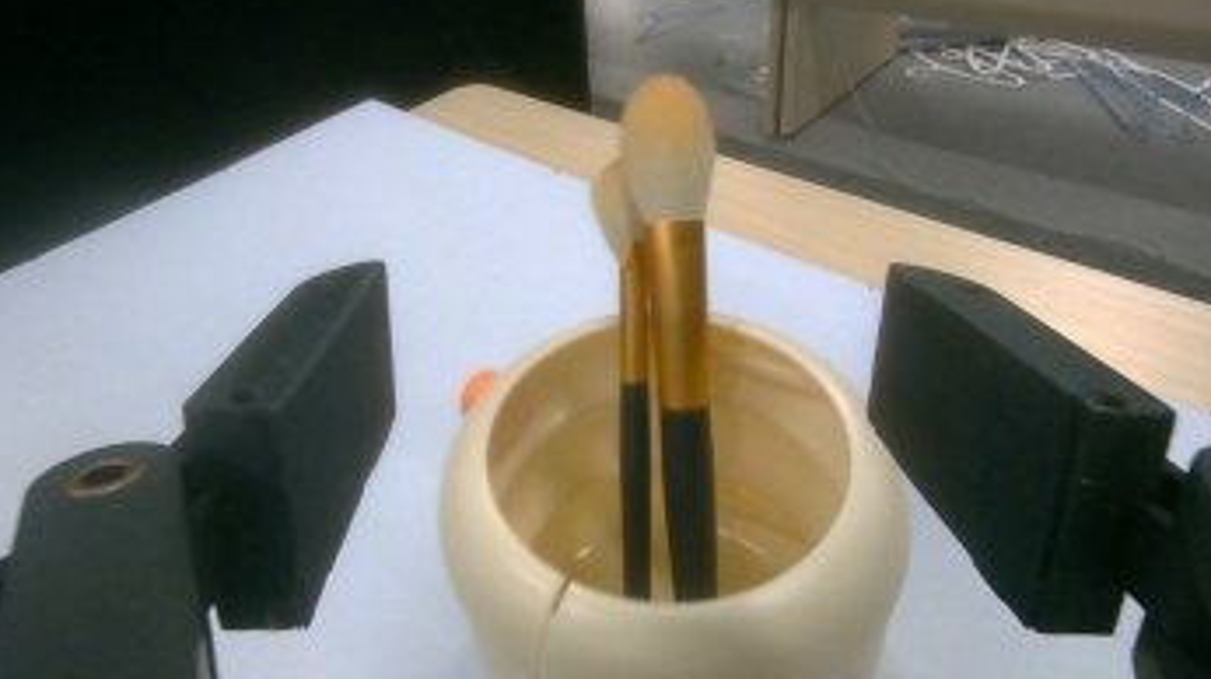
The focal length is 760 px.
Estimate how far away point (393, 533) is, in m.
0.268
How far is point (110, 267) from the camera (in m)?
0.421
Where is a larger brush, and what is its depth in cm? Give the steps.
Position in the image: (670, 148)
Opposite edges: (666, 78), (670, 554)
Apparent size = √((670 − 666)² + (554 − 78)²) = 476 px
Actual size ≈ 11.4 cm
Distance = focal length × actual size ÷ apparent size = 760 × 11.4 ÷ 476 = 18.2 cm
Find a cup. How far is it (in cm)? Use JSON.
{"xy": [813, 505], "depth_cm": 18.9}
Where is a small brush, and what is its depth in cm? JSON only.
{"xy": [617, 215], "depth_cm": 18.7}
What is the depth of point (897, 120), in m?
1.841
